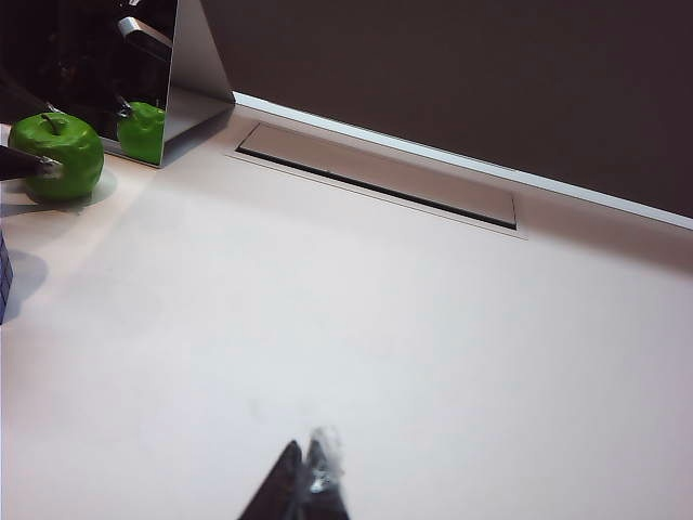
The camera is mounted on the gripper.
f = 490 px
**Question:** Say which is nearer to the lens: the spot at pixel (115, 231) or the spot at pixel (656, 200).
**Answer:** the spot at pixel (115, 231)

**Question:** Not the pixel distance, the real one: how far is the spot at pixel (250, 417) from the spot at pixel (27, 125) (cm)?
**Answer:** 33.8 cm

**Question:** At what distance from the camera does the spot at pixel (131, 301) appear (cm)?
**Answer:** 40.7 cm

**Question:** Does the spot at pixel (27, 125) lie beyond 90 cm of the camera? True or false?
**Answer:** false

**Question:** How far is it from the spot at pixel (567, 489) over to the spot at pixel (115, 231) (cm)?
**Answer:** 44.1 cm

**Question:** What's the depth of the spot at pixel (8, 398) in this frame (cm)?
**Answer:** 32.3 cm

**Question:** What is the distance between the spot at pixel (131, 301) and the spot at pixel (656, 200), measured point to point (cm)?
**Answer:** 70.0 cm

